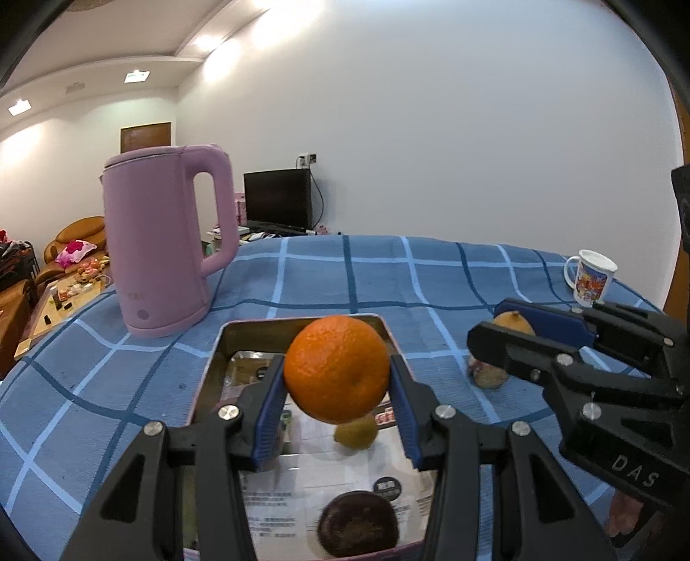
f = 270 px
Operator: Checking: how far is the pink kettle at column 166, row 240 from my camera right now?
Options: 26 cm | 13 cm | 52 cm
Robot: 26 cm
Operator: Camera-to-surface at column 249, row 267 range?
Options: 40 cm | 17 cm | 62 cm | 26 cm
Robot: 40 cm
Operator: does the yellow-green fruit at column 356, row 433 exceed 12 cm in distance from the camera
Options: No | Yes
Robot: Yes
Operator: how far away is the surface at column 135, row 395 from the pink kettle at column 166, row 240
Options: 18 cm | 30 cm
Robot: 18 cm
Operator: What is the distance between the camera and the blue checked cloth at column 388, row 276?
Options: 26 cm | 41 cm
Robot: 41 cm
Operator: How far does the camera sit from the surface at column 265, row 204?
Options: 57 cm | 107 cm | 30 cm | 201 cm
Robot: 201 cm
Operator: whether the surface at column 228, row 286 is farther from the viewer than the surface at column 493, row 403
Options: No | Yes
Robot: Yes
